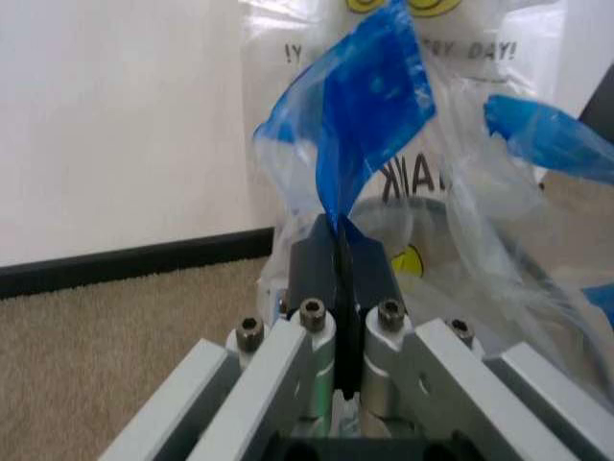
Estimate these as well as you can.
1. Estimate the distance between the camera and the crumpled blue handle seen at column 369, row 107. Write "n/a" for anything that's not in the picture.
0.146 metres
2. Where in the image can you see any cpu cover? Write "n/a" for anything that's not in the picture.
n/a
